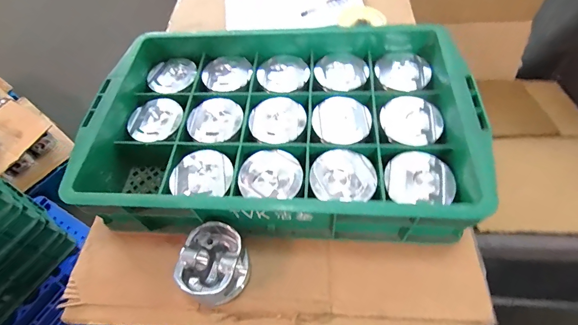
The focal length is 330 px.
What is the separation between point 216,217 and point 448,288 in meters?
0.288

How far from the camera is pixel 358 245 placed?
0.425 meters

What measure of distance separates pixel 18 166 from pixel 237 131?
1.153m

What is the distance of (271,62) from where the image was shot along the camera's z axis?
0.545 metres

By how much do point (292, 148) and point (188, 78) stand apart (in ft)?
0.751

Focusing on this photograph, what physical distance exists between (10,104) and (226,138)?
1.316 meters

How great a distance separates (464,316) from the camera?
379 mm

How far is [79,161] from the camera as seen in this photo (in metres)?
0.413

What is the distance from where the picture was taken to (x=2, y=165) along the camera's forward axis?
1.112 m

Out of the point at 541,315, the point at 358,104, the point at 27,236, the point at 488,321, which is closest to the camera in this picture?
the point at 488,321

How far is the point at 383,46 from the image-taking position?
53.1 cm

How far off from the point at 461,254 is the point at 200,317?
330 millimetres

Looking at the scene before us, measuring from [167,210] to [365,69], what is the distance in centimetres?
36.4

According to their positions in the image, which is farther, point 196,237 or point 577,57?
point 577,57

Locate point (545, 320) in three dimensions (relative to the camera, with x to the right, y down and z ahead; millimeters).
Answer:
(728, 447, 949)

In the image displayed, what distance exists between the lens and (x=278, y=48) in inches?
21.66

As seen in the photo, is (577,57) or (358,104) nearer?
(358,104)

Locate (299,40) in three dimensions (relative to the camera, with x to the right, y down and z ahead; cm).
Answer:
(1.6, -19.9, 53.3)

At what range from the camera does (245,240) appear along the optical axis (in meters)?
0.433

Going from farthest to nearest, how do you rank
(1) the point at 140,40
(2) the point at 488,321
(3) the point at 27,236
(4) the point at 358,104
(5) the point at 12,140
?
(5) the point at 12,140 → (3) the point at 27,236 → (1) the point at 140,40 → (4) the point at 358,104 → (2) the point at 488,321

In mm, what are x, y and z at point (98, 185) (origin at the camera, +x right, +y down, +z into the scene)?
(-253, 30, 435)

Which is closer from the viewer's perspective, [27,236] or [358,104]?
[358,104]

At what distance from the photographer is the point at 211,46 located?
554 millimetres
